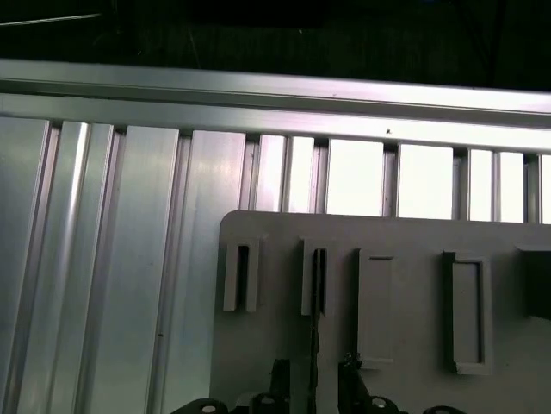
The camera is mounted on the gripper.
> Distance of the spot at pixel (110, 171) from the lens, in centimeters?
19.2 cm
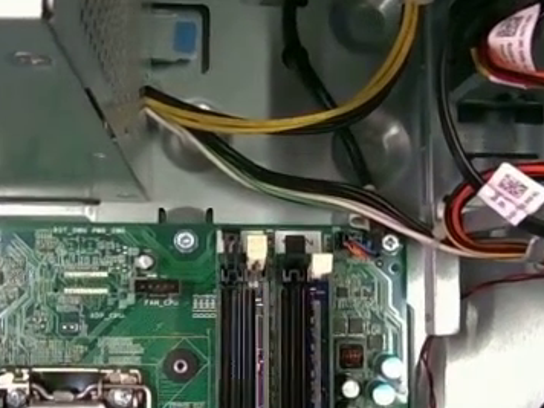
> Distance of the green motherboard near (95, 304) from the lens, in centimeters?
20.3 cm
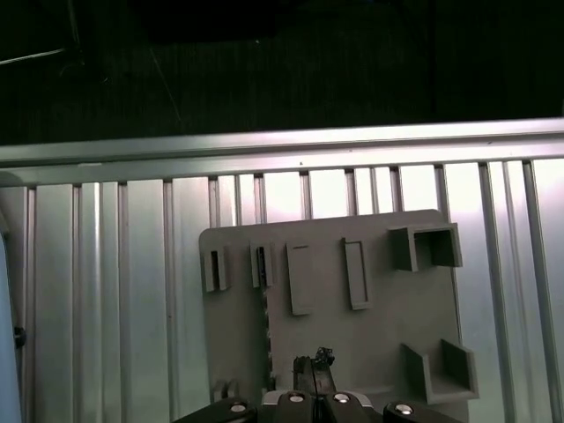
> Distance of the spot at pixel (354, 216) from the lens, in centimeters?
29.4 cm
